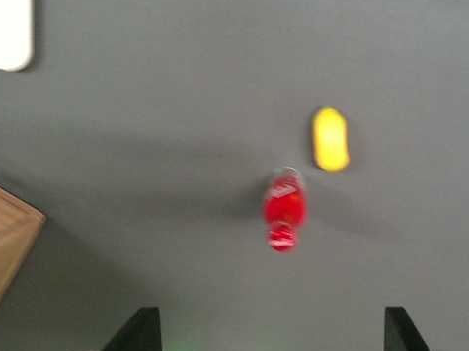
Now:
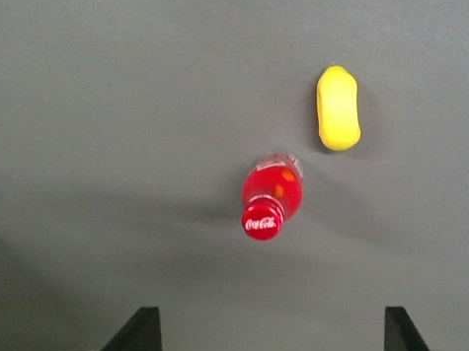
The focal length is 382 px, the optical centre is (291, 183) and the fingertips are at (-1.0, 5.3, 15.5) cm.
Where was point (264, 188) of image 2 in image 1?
[280, 215]
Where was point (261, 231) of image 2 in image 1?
[281, 247]
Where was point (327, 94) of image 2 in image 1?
[321, 131]
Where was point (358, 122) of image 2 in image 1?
[347, 150]
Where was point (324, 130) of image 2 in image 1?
[320, 157]
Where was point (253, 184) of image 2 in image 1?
[271, 210]
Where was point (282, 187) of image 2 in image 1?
[292, 211]
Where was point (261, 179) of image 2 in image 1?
[276, 207]
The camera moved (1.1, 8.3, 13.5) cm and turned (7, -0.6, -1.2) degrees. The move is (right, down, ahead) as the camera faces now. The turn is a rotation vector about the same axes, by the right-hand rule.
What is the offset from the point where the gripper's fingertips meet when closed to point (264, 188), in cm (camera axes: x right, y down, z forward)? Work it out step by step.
In image 1: (280, 215)
Lens distortion: small
Without the rotation = (280, 215) rotated by (-7, 0.6, 1.2) degrees = (283, 263)
Shift in y = 263 - 188 = 75 px
Pixels from centre = 263 - 183 = 80 px
Depth = (focal length * move down - pixels from centre * move ahead) / shift = (382 * 8.3 - 80 * 13.5) / 75 = (3170.6 - 1080) / 75 = 2090.6 / 75 = 27.9 cm
Right of the camera = (x - centre x) * depth / focal length = (264 - 291) * 27.9 / 382 = -2.0 cm
Down from the camera = (y - centre y) * depth / focal length = (188 - 183) * 27.9 / 382 = 0.4 cm
From the fingertips = (right, down, depth) - fingertips = (-2.0, 0.4, 27.9) - (-1.0, 5.3, 15.5) = (-1.0, -4.9, 12.4) cm
Would the fingertips close on that exact spot? no
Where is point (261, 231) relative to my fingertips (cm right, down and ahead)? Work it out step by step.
In image 1: (281, 247)
Lens distortion: small
Without the rotation = (281, 247) rotated by (-7, 0.6, 1.2) degrees = (283, 296)
Shift in y = 296 - 231 = 65 px
Pixels from centre = 296 - 183 = 113 px
Depth = (focal length * move down - pixels from centre * move ahead) / shift = (382 * 8.3 - 113 * 13.5) / 65 = (3170.6 - 1525.5) / 65 = 1645.1 / 65 = 25.3 cm
Right of the camera = (x - centre x) * depth / focal length = (261 - 291) * 25.3 / 382 = -2.0 cm
Down from the camera = (y - centre y) * depth / focal length = (231 - 183) * 25.3 / 382 = 3.2 cm
From the fingertips = (right, down, depth) - fingertips = (-2.0, 3.2, 25.3) - (-1.0, 5.3, 15.5) = (-1.0, -2.1, 9.8) cm
Would the fingertips close on that exact spot? no
